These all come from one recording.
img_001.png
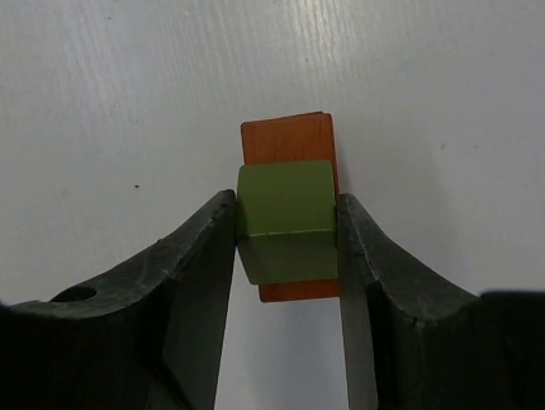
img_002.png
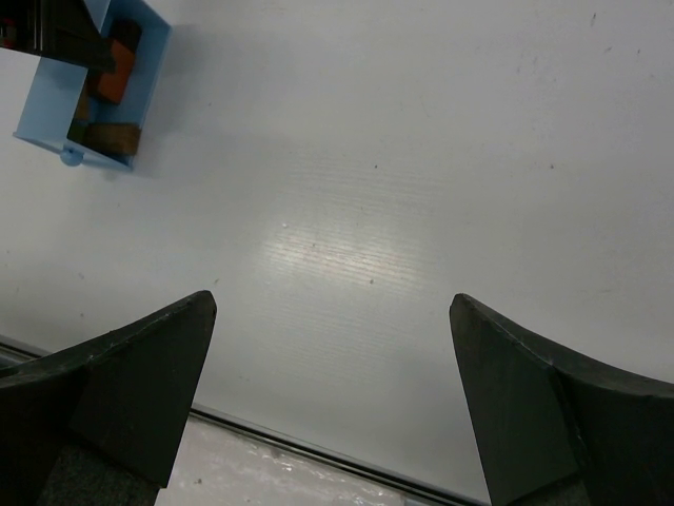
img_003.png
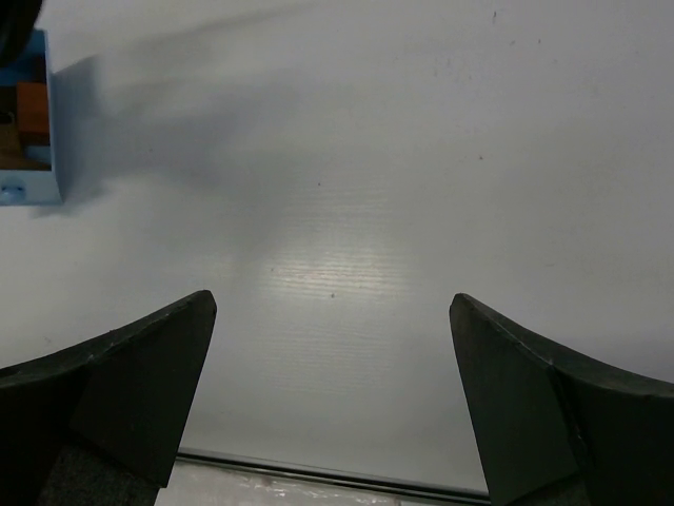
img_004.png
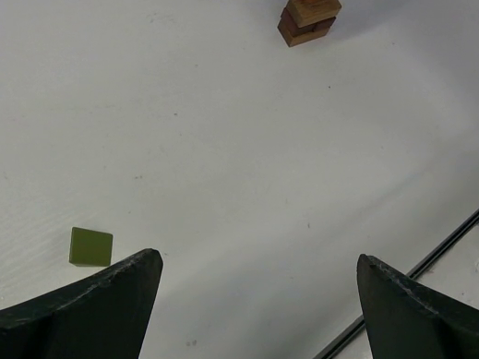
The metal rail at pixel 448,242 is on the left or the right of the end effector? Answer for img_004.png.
right
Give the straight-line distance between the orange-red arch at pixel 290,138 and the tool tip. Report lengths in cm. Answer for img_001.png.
2.3
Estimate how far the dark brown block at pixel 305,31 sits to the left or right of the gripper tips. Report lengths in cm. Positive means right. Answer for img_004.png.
+4.4
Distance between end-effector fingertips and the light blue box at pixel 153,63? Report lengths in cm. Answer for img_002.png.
41.3
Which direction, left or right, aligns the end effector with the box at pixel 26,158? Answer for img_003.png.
left
